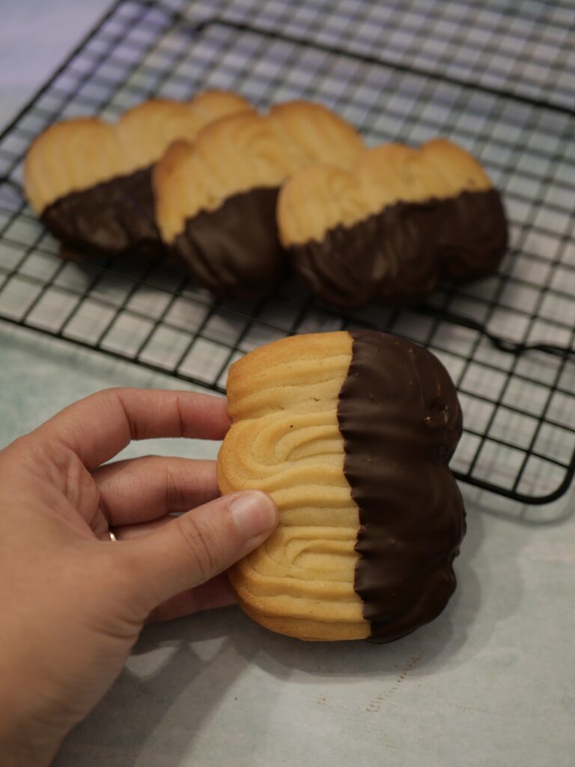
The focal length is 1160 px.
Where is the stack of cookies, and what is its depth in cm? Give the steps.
Position in the image: (269, 198)
Edge pixels: (25, 168), (504, 233)
Span in the image = √((504 - 25)² + (233 - 168)²) = 483 px
Physical span ≈ 17.6 cm
Depth = focal length × physical span / span in the image = 1160 × 17.6 / 483 = 42.3 cm
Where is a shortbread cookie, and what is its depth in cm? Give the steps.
Position in the image: (347, 484)
Edge pixels: (332, 332), (358, 637)
Span in the image = √((358 - 332)² + (637 - 332)²) = 306 px
Physical span ≈ 9.0 cm
Depth = focal length × physical span / span in the image = 1160 × 9.0 / 306 = 34.1 cm
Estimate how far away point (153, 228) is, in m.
0.427
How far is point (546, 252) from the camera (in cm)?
45.8
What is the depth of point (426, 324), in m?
0.437
